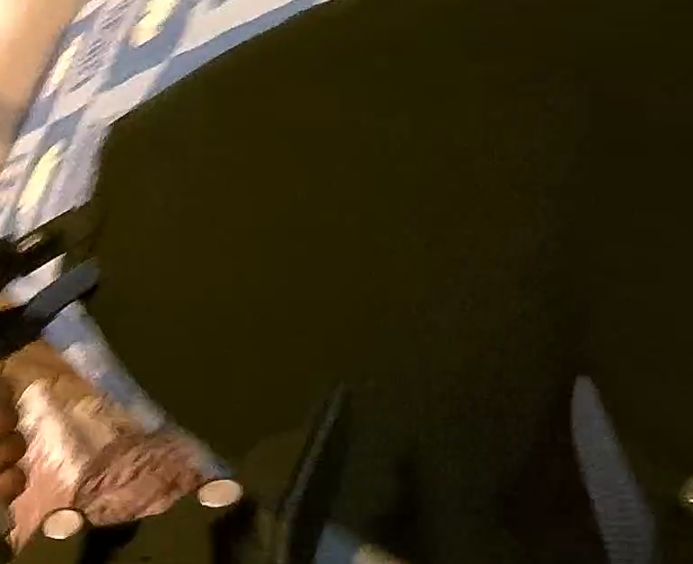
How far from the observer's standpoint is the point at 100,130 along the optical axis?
54.1 cm

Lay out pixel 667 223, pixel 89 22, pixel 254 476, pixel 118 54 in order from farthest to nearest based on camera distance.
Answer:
1. pixel 89 22
2. pixel 118 54
3. pixel 667 223
4. pixel 254 476

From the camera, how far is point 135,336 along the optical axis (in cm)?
29.9

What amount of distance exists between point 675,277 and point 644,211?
0.069 feet

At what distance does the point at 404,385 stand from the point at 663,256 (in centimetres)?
9.2

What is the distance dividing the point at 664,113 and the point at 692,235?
0.127ft

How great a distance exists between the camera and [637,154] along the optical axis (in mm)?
140

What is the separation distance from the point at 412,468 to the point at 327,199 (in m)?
0.106

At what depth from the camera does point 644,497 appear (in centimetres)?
7.9

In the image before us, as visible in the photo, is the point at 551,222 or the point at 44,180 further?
the point at 44,180

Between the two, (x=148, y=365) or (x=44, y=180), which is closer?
(x=148, y=365)

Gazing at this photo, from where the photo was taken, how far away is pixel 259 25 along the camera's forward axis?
35.3 centimetres

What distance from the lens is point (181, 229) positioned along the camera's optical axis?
0.285 metres

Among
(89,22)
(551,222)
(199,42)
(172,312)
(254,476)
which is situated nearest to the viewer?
(254,476)

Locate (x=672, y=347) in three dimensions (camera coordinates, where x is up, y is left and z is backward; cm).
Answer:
(-1.8, -8.4, -12.7)

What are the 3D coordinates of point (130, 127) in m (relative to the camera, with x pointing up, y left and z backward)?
(0.108, 0.162, -0.374)

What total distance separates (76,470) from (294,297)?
390 millimetres

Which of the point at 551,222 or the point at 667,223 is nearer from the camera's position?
the point at 667,223

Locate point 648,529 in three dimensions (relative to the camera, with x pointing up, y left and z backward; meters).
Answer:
(-0.040, -0.045, -0.072)

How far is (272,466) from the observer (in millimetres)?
100

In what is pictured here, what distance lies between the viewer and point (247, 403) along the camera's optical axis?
0.729 ft

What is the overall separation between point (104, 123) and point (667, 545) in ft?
1.984

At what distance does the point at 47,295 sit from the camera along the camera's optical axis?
330 millimetres
